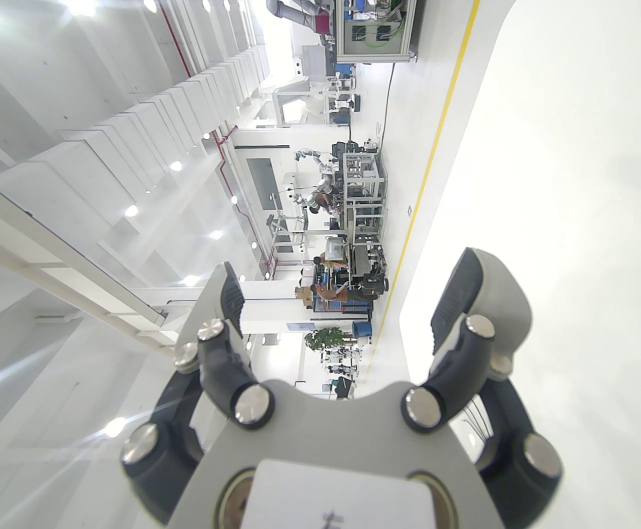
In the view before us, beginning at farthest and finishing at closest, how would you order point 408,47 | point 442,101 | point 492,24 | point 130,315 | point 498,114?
point 130,315, point 408,47, point 442,101, point 492,24, point 498,114

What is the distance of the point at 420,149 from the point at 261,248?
6834 mm

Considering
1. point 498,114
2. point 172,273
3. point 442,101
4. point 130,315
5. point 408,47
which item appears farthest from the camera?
point 172,273

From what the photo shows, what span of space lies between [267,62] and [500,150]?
26.771ft

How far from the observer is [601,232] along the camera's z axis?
0.22m

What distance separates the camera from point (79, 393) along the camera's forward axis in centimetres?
381.3

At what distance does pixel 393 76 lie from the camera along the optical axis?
3.61 m

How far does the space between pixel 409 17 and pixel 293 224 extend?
4246mm

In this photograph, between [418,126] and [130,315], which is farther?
[130,315]

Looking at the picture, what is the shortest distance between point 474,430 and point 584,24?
623 millimetres

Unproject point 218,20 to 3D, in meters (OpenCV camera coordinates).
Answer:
(-2.788, -5.193, 5.102)

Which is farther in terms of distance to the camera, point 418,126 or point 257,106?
point 257,106

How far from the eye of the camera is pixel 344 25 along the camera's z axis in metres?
2.46

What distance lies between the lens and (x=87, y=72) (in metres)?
3.31

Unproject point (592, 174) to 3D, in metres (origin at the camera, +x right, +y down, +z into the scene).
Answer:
(0.261, -0.076, 0.230)

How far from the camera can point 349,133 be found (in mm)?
6697

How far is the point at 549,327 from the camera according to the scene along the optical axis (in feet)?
0.92

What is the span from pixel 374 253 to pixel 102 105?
5345mm

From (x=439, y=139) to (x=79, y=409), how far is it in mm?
6787

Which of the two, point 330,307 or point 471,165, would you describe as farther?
point 330,307

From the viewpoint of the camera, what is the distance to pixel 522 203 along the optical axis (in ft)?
1.05

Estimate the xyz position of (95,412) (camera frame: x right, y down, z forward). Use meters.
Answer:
(-4.366, 2.937, 3.954)

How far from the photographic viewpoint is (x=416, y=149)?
2702mm
